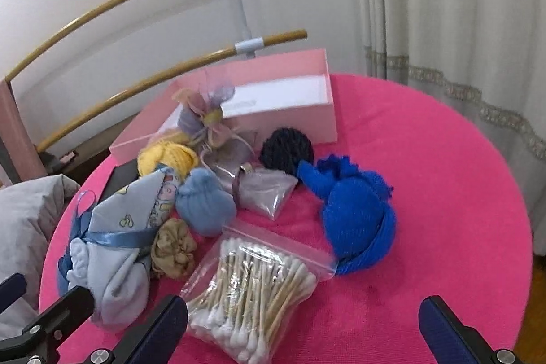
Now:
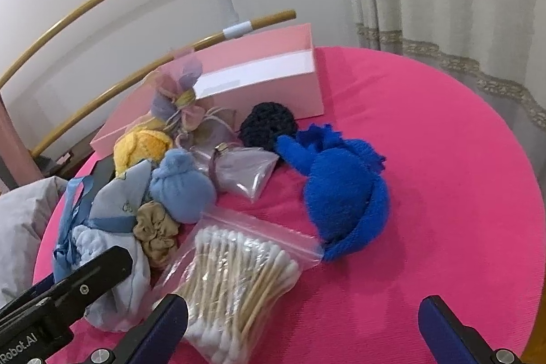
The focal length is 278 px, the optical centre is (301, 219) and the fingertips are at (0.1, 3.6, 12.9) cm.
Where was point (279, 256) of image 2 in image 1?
[299, 268]
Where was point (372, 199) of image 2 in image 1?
[382, 225]
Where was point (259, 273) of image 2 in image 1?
[282, 282]
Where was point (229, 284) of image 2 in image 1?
[255, 291]
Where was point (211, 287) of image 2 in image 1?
[239, 293]
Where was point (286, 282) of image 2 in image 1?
[303, 292]
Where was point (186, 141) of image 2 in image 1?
[210, 157]
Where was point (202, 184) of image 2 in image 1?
[225, 203]
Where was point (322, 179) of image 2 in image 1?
[340, 205]
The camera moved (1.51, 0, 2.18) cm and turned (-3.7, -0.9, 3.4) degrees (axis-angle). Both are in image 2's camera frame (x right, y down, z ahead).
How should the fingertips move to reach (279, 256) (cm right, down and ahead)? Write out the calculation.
Match in image 1: (299, 268)
Lens distortion: small
Corrected for the turn = (299, 268) rotated by (3.7, 0.9, -3.4) degrees = (306, 250)
Parallax in x = 306 − 279 = 27 px
Pixels from centre = 306 − 301 = 5 px
Depth = (focal length × move right − pixels from centre × move ahead) ÷ parallax = (278 × 1.51 − 5 × 2.18) ÷ 27 = (419.78 − 10.9) ÷ 27 = 408.88 ÷ 27 = 15.1 cm
Right of the camera = (x − centre x) × depth ÷ focal length = (279 − 301) × 15.1 ÷ 278 = -1.2 cm
Down from the camera = (y − centre y) × depth ÷ focal length = (256 − 219) × 15.1 ÷ 278 = 2.0 cm
Offset = (right, down, depth) − fingertips = (-1.2, 2.0, 15.1) − (0.1, 3.6, 12.9) = (-1.3, -1.6, 2.2) cm
Would closing now pinch that exact spot? no
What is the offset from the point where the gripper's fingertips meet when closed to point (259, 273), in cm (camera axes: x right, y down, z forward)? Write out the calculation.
Match in image 1: (282, 282)
Lens distortion: small
Corrected for the turn = (282, 282) rotated by (3.7, 0.9, -3.4) degrees = (290, 264)
Parallax in x = 290 − 259 = 31 px
Pixels from centre = 290 − 301 = -11 px
Depth = (focal length × move right − pixels from centre × move ahead) ÷ parallax = (278 × 1.51 − (-11) × 2.18) ÷ 31 = (419.78 − (-23.98)) ÷ 31 = 443.76 ÷ 31 = 14.3 cm
Right of the camera = (x − centre x) × depth ÷ focal length = (259 − 301) × 14.3 ÷ 278 = -2.2 cm
Down from the camera = (y − centre y) × depth ÷ focal length = (273 − 219) × 14.3 ÷ 278 = 2.8 cm
Offset = (right, down, depth) − fingertips = (-2.2, 2.8, 14.3) − (0.1, 3.6, 12.9) = (-2.3, -0.8, 1.4) cm
Would closing now pinch that exact spot? no
